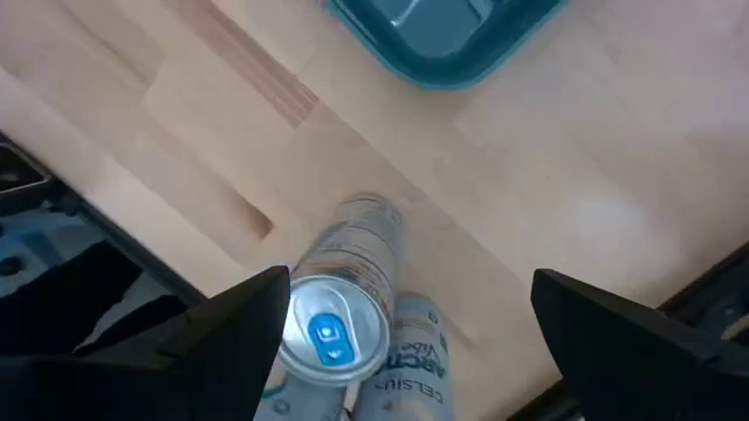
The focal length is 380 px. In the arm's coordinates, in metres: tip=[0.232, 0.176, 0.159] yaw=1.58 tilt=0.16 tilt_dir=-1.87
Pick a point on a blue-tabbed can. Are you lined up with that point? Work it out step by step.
Blue-tabbed can: at (334, 309)
Where the gripper would land: (425, 168)
Offset right in the picture ≈ -0.030 m
Offset up in the picture ≈ -0.028 m
Picture right, in the arm's axes = (cos(yaw), sin(yaw)) = (cos(1.58), sin(1.58)) = (-0.009, 1.000)
Picture up, in the arm's axes = (-sin(yaw), cos(yaw)) = (-1.000, -0.009)
Move = offset right * picture right + offset up * picture up = -0.030 * (-0.009, 1.000) + (-0.028) * (-1.000, -0.009) = (0.028, -0.030) m
New position = tip + move = (0.232, 0.176) + (0.028, -0.030) = (0.260, 0.146) m
Length of the move = sqrt(0.028^2 + (-0.030)^2) = 0.041 m
Lined up (within 0.02 m)? 0.041 >= 0.02, so no
